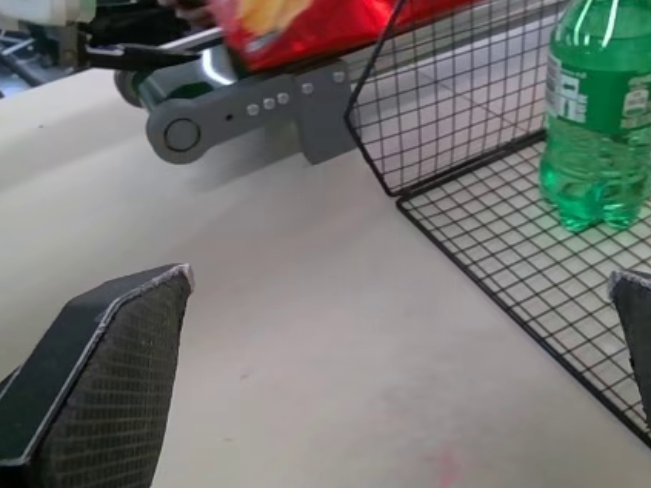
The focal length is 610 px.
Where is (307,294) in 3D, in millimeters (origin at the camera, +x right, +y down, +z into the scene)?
(-10, 29, 342)

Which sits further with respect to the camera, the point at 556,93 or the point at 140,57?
the point at 140,57

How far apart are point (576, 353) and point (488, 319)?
0.150 ft

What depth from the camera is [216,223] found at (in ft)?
1.36

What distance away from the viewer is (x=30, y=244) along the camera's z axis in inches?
17.31

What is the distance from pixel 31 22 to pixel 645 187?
34.6cm

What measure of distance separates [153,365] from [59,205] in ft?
1.41

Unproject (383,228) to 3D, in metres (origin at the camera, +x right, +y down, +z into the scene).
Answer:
(0.036, -0.009, 0.374)

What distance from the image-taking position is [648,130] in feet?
0.97

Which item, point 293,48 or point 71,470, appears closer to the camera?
point 71,470

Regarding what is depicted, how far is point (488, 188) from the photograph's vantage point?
0.39 m

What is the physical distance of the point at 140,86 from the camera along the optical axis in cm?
43.2

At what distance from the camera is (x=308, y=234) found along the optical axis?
0.38m

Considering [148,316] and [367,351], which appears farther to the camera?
[367,351]

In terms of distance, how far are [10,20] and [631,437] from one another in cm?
37.2

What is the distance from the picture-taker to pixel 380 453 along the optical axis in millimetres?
258

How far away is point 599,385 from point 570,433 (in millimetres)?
29

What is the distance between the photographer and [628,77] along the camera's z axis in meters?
0.28

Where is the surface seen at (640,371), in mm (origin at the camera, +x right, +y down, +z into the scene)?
(49, 20, 90)

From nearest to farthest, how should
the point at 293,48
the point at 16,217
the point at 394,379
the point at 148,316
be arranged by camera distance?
the point at 148,316 → the point at 394,379 → the point at 293,48 → the point at 16,217

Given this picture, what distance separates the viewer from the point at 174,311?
94mm

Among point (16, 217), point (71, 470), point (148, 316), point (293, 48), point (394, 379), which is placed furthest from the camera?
point (16, 217)

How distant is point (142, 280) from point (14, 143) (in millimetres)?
554
